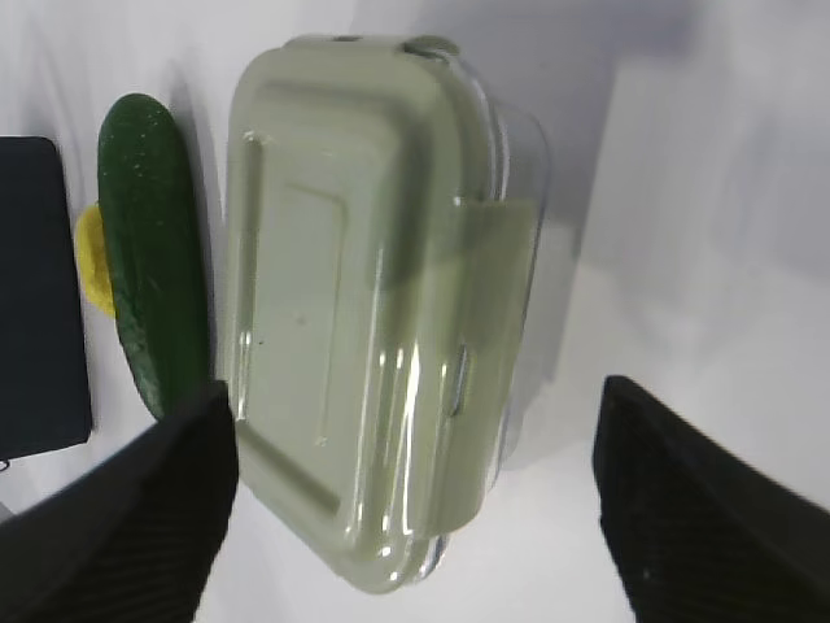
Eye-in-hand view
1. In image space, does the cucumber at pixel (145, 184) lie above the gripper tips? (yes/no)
yes
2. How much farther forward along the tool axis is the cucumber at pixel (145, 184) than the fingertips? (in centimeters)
21.1 cm
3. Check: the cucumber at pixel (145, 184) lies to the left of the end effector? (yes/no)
yes
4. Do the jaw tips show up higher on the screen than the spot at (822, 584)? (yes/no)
yes
